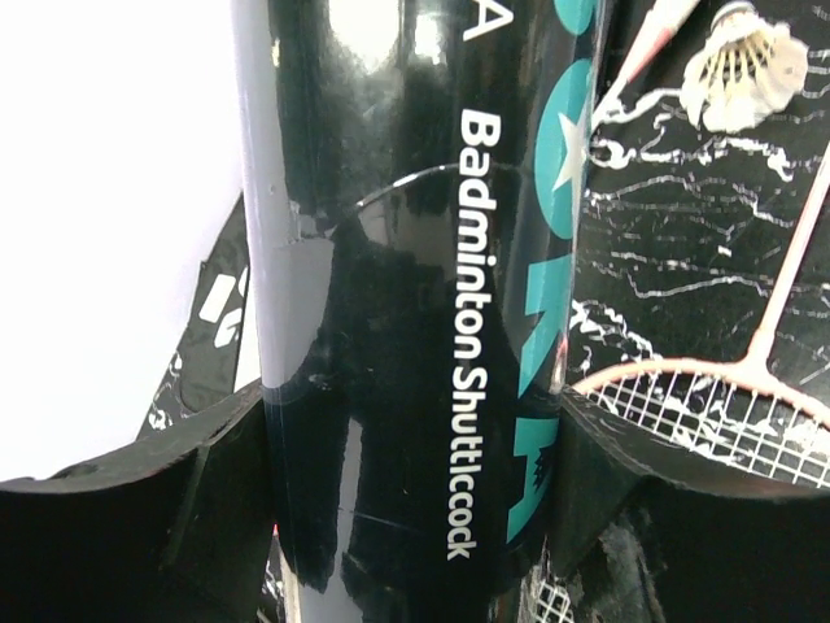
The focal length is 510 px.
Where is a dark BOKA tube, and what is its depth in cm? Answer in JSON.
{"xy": [416, 129], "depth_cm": 7.4}
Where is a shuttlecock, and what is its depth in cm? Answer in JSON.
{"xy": [747, 72], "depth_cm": 31.9}
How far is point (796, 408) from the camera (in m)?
0.254
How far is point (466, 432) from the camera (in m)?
0.091
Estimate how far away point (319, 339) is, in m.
0.087
